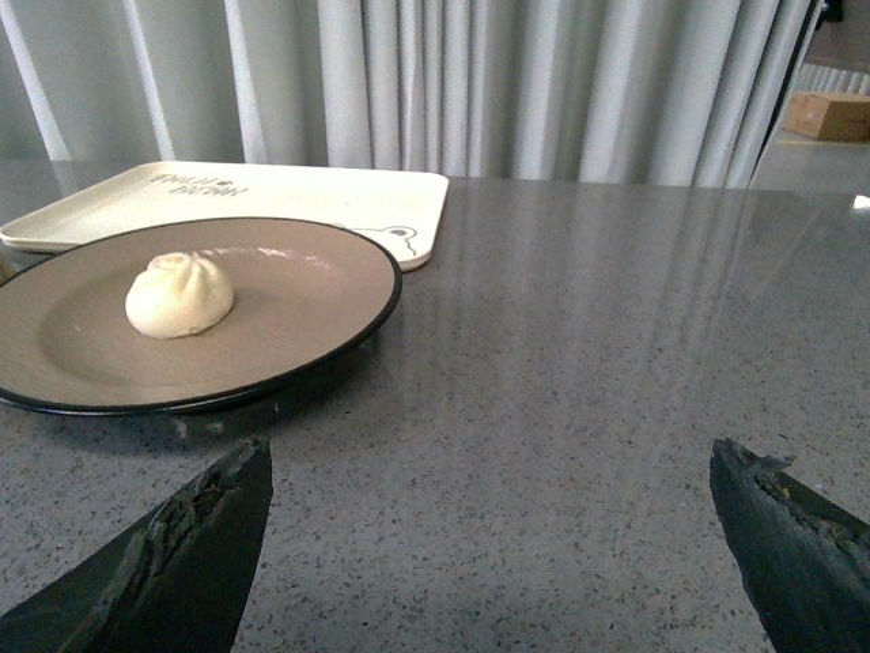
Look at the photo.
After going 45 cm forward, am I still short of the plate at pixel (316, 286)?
no
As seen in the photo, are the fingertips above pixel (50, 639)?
yes
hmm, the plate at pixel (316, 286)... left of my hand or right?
left
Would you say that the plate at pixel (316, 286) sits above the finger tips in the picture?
yes
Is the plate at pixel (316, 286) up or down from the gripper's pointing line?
down
